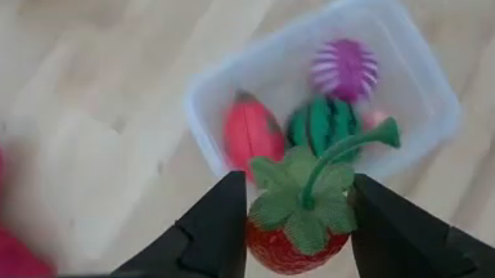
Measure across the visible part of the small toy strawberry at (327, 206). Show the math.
Actual size ≈ 2.4 cm
Endpoints: (313, 154), (340, 248)
Size in pixels = √((340 − 313)² + (248 − 154)²) = 98 px
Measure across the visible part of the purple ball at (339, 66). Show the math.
Actual size ≈ 5.4 cm
Endpoints: (313, 58), (377, 79)
Size in pixels = √((377 − 313)² + (79 − 58)²) = 67 px
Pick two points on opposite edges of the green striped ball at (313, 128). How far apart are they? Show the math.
Actual size ≈ 5.3 cm
Endpoints: (290, 142), (351, 107)
Size in pixels = √((351 − 290)² + (142 − 107)²) = 70 px
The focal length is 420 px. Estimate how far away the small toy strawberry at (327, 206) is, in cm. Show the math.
Depth = focal length × actual size ÷ size in pixels = 420 × 2.4 ÷ 98 = 10.3 cm
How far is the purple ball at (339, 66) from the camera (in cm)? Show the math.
Depth = focal length × actual size ÷ size in pixels = 420 × 5.4 ÷ 67 = 33.9 cm
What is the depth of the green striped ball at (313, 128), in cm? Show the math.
Depth = focal length × actual size ÷ size in pixels = 420 × 5.3 ÷ 70 = 31.8 cm
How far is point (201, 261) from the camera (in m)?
0.062
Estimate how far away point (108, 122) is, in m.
0.359
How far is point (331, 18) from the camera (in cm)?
30.9
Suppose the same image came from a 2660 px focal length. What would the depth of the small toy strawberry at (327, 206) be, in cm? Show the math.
Depth = focal length × actual size ÷ size in pixels = 2660 × 2.4 ÷ 98 = 65.1 cm
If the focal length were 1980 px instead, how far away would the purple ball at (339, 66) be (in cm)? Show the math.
Depth = focal length × actual size ÷ size in pixels = 1980 × 5.4 ÷ 67 = 159.6 cm
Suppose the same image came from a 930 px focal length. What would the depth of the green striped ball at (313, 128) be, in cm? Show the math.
Depth = focal length × actual size ÷ size in pixels = 930 × 5.3 ÷ 70 = 70.4 cm
